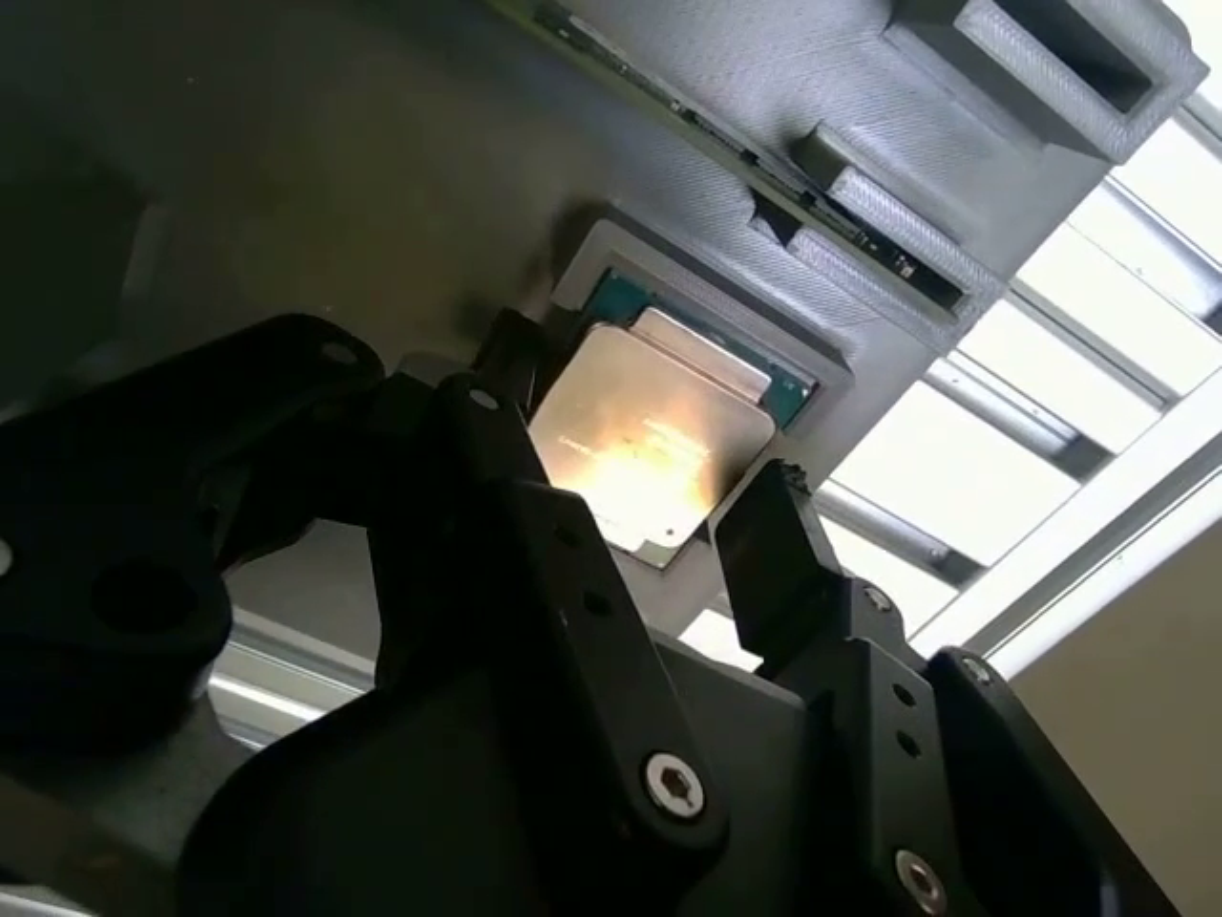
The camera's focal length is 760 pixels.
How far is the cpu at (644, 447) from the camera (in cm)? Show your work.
Physical span ≈ 4.1 cm
Edges: (554, 386), (721, 500)
Apparent span = √((721 - 554)² + (500 - 386)²) = 202 px
Distance from the camera = focal length × physical span / apparent span = 760 × 4.1 / 202 = 15.4 cm
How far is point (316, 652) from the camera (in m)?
0.202
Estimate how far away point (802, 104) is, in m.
0.127
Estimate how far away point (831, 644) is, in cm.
10.8
